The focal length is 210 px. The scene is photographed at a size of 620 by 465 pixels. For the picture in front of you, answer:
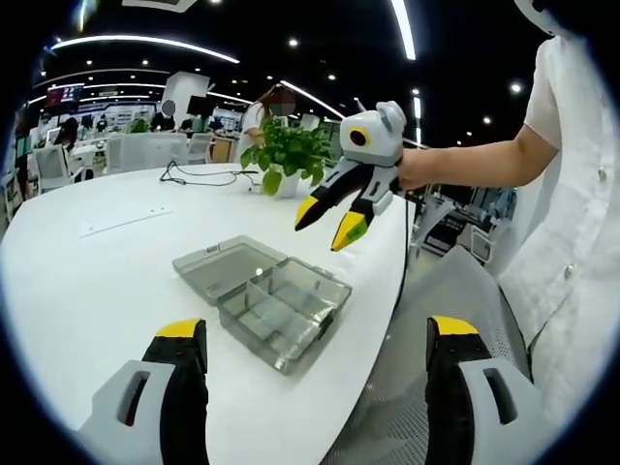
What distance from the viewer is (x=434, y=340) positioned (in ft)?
0.25

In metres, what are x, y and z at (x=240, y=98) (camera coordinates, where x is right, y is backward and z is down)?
(-2.101, -4.644, -3.800)

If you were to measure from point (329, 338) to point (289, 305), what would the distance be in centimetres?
7.9

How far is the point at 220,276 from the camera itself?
0.886 feet

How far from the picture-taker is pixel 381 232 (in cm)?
69.5

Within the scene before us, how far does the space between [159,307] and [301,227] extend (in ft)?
0.75

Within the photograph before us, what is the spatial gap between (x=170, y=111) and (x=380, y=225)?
4049 mm

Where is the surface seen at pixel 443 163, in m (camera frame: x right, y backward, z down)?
(0.196, -0.254, -0.104)

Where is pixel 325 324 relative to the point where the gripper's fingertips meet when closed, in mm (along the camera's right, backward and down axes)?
(9, -106, 50)

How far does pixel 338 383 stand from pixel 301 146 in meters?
0.67

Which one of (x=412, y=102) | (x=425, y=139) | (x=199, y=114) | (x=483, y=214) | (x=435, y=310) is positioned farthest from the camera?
(x=425, y=139)

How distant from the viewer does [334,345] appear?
241 millimetres

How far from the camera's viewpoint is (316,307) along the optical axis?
29.9cm

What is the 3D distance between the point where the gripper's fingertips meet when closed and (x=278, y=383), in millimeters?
127

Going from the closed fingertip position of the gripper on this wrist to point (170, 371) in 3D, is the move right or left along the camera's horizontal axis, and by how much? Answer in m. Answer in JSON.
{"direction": "left", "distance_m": 0.059}

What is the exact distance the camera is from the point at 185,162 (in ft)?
3.34

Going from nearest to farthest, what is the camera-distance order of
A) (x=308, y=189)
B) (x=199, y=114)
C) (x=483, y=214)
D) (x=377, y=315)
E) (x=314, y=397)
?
(x=314, y=397) → (x=377, y=315) → (x=308, y=189) → (x=483, y=214) → (x=199, y=114)

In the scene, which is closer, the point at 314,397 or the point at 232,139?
the point at 314,397

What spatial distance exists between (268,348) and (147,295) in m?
0.20

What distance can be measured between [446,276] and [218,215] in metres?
0.54

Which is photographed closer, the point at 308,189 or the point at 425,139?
the point at 308,189

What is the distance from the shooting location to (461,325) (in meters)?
0.07

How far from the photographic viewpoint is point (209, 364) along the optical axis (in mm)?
167

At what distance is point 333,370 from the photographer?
0.20 m

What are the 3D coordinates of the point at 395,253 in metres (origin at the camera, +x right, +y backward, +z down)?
(0.239, -0.565, 0.064)

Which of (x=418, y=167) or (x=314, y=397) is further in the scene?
(x=418, y=167)

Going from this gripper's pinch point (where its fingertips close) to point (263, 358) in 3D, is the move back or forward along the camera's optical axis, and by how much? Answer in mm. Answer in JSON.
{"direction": "forward", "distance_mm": 81}
